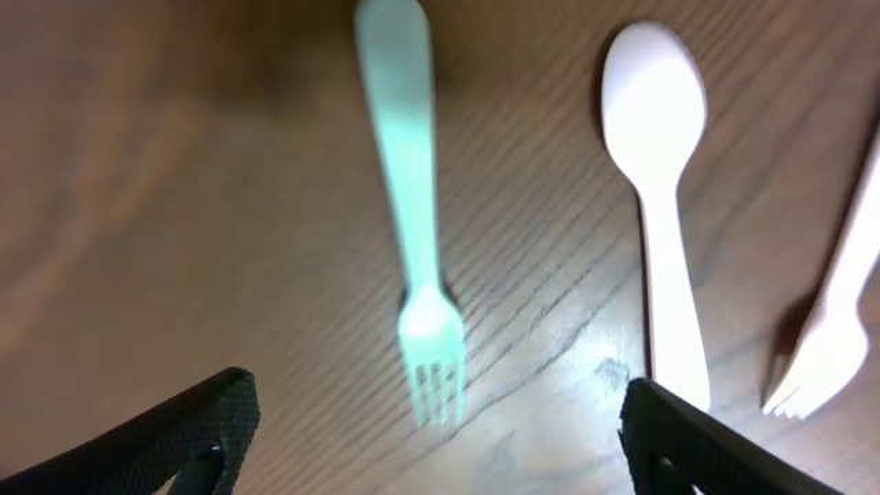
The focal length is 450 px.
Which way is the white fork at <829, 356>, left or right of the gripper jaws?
Right

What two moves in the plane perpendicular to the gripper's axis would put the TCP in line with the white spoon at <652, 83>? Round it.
Right 7 cm, up 6 cm

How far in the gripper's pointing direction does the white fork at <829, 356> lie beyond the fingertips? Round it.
7 cm

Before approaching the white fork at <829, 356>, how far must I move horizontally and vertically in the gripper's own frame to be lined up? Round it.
Right 16 cm, down 4 cm

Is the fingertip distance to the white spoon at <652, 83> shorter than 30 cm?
Yes

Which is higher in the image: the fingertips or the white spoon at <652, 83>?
The white spoon at <652, 83>

